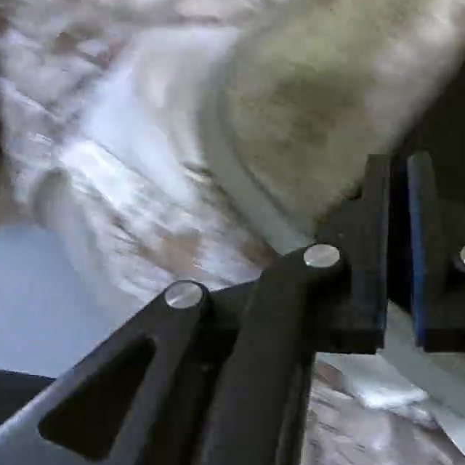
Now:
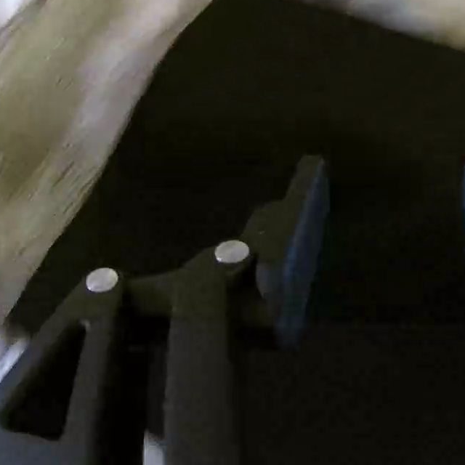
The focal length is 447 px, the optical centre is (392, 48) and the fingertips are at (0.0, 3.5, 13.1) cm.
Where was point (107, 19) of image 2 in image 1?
[393, 25]
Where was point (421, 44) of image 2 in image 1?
out of view
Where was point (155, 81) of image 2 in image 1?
[445, 91]
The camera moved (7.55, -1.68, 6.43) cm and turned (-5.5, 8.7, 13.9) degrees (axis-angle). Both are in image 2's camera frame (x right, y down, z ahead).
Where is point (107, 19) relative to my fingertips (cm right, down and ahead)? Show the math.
Match in image 1: (393, 25)
Lens distortion: too large to triangulate
Depth by eye: about 15.0 cm
Right of the camera: about -11.2 cm
Down from the camera: about -1.1 cm
Offset = (right, down, depth) - fingertips = (-11.2, -1.1, 15.0) - (0.0, 3.5, 13.1) = (-11.2, -4.6, 1.9) cm
Is that point where the fingertips would close? no
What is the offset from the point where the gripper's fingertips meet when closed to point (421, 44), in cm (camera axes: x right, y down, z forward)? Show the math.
Match in image 1: out of view, so can't triangulate
Depth by eye: about 17.2 cm
Right of the camera = (x - centre x) * depth / focal length = (421 - 392) * 17.2 / 447 = 1.1 cm
Down from the camera = (y - centre y) * depth / focal length = (44 - 48) * 17.2 / 447 = -0.2 cm
Offset = (right, down, depth) - fingertips = (1.1, -0.2, 17.2) - (0.0, 3.5, 13.1) = (1.1, -3.7, 4.1) cm
Is that point where the fingertips would close? no
